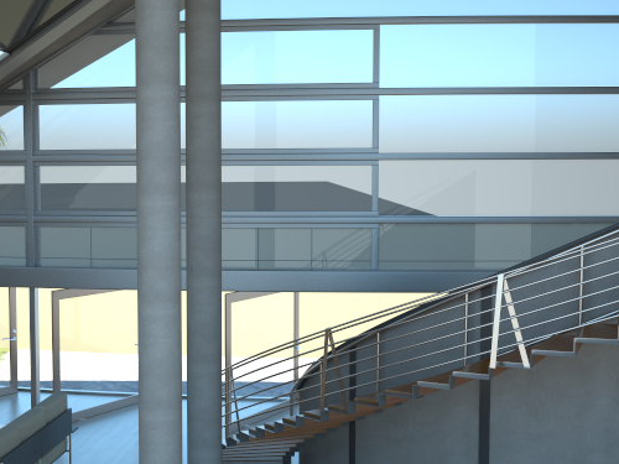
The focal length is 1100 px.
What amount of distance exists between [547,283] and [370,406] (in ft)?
6.65

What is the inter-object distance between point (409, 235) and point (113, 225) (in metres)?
4.22

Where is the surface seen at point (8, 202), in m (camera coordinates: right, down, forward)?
(-4.45, -0.44, 15.95)

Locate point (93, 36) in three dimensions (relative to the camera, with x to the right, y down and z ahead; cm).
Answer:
(-309, -280, 1559)

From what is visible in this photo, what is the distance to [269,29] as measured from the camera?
1536 centimetres

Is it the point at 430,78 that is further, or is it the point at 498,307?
the point at 430,78

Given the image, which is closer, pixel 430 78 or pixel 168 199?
pixel 168 199

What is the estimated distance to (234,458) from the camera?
45.2 ft

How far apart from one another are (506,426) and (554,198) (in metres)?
5.58

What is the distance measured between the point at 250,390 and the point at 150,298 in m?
6.79

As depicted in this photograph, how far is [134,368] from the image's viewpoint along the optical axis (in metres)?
17.1

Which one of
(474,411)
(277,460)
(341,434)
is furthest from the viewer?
(277,460)

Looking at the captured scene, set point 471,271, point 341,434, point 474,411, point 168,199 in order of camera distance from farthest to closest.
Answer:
point 471,271 → point 341,434 → point 474,411 → point 168,199

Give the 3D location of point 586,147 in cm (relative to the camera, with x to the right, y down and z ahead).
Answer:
(381, -116, 1564)

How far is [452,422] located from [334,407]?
4.32 feet

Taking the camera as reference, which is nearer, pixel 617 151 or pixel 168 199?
pixel 168 199

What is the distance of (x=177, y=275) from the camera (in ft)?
30.6

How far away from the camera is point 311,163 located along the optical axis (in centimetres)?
1544

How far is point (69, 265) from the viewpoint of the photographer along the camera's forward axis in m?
15.8

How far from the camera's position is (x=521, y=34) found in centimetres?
1547

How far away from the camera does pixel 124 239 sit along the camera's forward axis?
51.5ft

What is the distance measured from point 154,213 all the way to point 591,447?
15.4ft

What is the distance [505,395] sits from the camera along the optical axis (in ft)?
35.4
